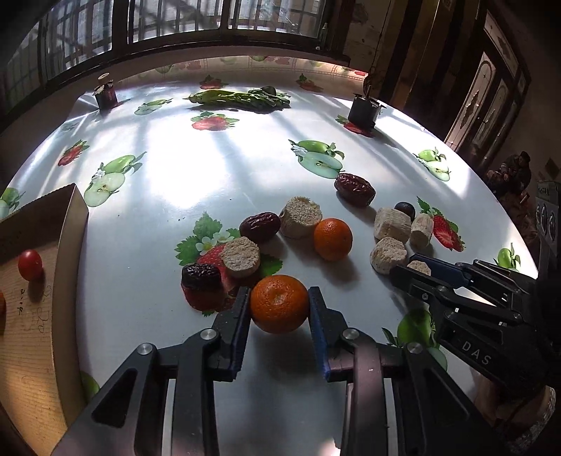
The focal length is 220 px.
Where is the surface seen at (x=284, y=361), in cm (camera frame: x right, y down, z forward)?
(0.3, 7.8, 11.8)

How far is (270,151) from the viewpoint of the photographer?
0.827 feet

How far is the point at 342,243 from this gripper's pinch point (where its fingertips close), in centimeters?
5.9

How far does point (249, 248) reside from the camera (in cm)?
14.6

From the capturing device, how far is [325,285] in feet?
0.509

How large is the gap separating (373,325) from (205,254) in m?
0.137

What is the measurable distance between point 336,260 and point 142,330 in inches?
5.87

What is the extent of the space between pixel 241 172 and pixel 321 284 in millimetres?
141

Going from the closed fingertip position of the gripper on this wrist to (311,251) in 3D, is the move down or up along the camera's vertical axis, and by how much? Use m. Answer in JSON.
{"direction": "up", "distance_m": 0.022}

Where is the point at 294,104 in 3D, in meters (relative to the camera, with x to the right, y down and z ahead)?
(0.032, -0.274, 0.388)

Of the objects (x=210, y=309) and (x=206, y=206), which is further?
(x=206, y=206)

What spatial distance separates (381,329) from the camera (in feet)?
0.452

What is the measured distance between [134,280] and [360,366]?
0.154 meters

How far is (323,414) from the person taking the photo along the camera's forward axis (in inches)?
3.84

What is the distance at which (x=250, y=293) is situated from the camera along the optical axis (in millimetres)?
116

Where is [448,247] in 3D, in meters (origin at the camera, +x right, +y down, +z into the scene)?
(0.203, 0.014, 0.201)

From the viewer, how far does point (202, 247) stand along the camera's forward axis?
0.522ft

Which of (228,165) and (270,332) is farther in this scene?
(228,165)

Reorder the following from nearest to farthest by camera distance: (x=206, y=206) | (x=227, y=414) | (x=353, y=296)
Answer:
(x=227, y=414), (x=353, y=296), (x=206, y=206)

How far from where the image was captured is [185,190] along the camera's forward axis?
192 millimetres

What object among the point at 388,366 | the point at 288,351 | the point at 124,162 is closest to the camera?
the point at 388,366

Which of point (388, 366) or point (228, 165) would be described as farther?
point (228, 165)

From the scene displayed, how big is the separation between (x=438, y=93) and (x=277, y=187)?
1.527 meters

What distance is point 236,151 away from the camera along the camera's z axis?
0.795 ft

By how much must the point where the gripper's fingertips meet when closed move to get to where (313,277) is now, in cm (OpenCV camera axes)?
(2.6, -0.4, 2.8)

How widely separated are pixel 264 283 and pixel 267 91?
0.394 m

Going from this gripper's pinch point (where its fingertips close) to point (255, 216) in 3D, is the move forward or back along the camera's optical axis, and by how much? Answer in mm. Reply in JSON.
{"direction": "forward", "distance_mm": 30}
